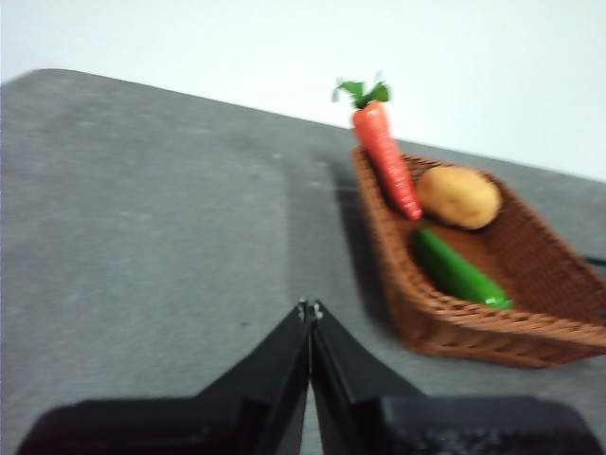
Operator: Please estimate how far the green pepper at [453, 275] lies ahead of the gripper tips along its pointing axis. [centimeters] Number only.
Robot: 21
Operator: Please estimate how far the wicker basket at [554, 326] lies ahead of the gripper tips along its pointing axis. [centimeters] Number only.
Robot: 13
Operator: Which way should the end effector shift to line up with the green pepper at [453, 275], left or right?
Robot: right
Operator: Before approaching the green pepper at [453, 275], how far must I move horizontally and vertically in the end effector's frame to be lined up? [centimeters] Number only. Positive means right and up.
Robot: 12, -9
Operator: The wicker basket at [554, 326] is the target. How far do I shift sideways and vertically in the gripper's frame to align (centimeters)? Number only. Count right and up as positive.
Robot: 16, -9
